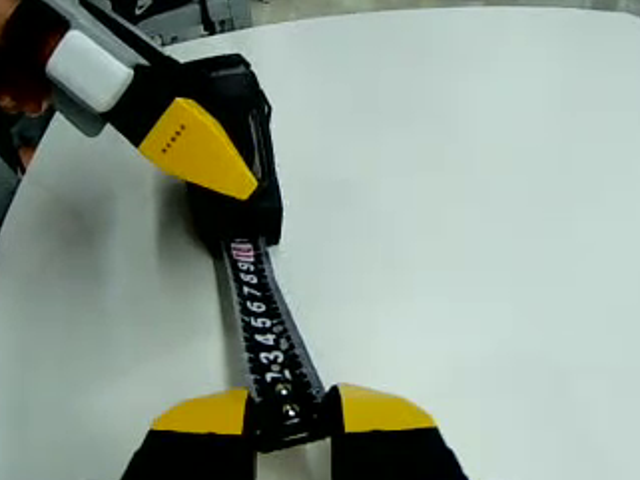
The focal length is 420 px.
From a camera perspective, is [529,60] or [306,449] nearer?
[306,449]

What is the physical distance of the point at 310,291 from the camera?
0.192 metres

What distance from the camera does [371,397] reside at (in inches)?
3.94

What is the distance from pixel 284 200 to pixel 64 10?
156 mm

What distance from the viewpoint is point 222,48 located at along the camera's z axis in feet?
1.532

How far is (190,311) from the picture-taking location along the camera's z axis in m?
0.185

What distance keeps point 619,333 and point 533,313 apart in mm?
47

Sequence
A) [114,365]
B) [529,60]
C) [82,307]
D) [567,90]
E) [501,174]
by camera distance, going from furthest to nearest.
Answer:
1. [529,60]
2. [567,90]
3. [501,174]
4. [82,307]
5. [114,365]

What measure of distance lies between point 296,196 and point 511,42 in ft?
1.329

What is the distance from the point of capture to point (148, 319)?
0.182 metres

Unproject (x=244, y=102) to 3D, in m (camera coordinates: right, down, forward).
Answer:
(-0.034, -0.062, 0.182)

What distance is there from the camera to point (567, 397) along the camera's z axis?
14.2 centimetres

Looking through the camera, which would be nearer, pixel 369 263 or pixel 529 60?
pixel 369 263

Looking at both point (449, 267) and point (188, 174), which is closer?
point (188, 174)

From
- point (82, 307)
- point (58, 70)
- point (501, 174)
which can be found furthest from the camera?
point (501, 174)

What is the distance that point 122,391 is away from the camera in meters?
0.154

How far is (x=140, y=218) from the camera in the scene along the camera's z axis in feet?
0.771

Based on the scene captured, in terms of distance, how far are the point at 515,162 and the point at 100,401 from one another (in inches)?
10.83

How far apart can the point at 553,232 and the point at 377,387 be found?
134 mm

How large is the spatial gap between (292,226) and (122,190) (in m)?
0.123

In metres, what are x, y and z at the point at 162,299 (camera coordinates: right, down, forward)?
(-0.074, 0.030, 0.190)

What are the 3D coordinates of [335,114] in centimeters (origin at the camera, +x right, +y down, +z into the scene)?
(1.3, -9.7, 31.8)

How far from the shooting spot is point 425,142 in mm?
282
